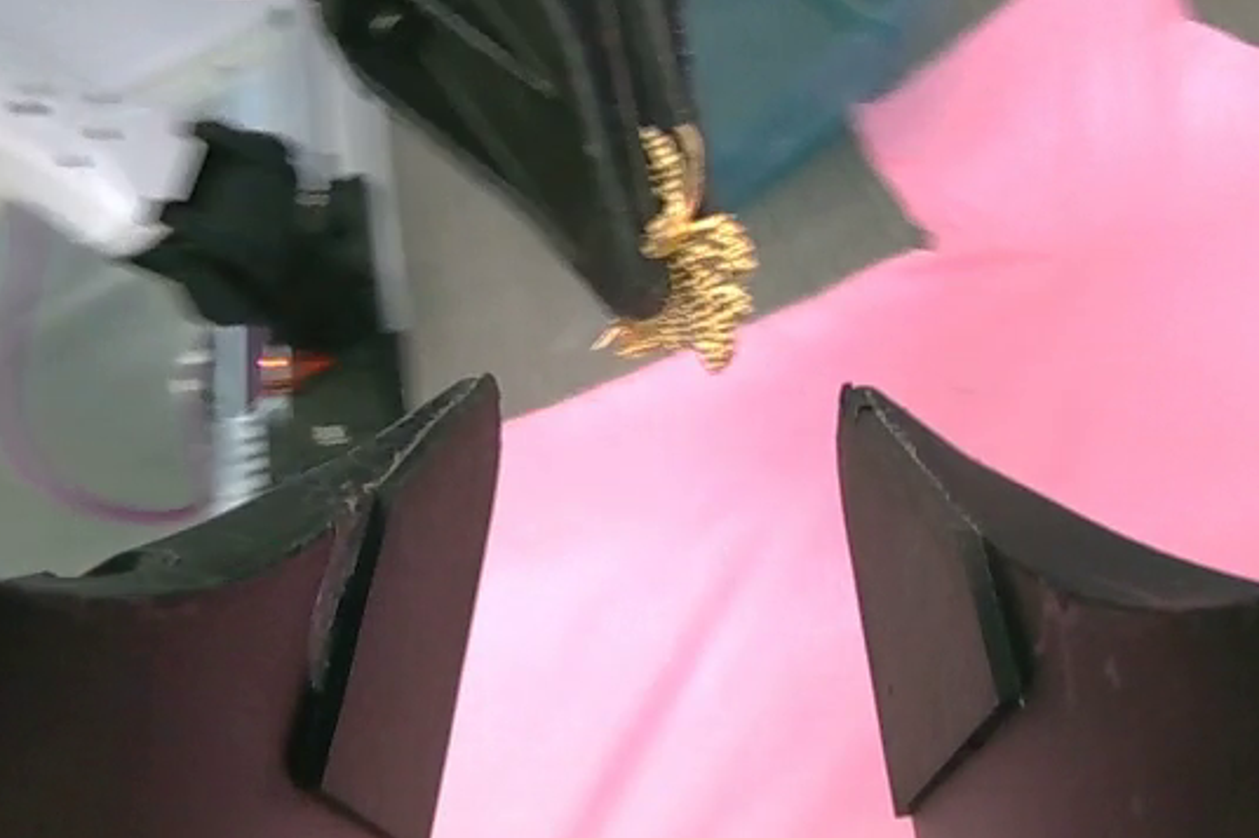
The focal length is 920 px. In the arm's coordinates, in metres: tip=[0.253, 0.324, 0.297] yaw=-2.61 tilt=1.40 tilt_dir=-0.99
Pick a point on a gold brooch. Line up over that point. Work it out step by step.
Gold brooch: at (710, 259)
Spot straight below the gripper: (868, 658)
Offset right in the picture ≈ 0.012 m (measured in the arm's xy plane; from this camera angle, the point appears left of the landing spot)
Offset up in the picture ≈ 0.017 m
Picture right, in the arm's axes = (cos(yaw), sin(yaw)) = (cos(-2.61), sin(-2.61)) = (-0.862, -0.507)
Picture up, in the arm's axes = (-sin(yaw), cos(yaw)) = (0.507, -0.862)
Move = offset right * picture right + offset up * picture up = 0.012 * (-0.862, -0.507) + 0.017 * (0.507, -0.862) = (-0.002, -0.021) m
Goal = tip + move = (0.253, 0.324) + (-0.002, -0.021) = (0.251, 0.303) m
Length of the move = sqrt((-0.002)^2 + (-0.021)^2) = 0.021 m
Lined up already (within 0.02 m)? 0.021 >= 0.02, so no
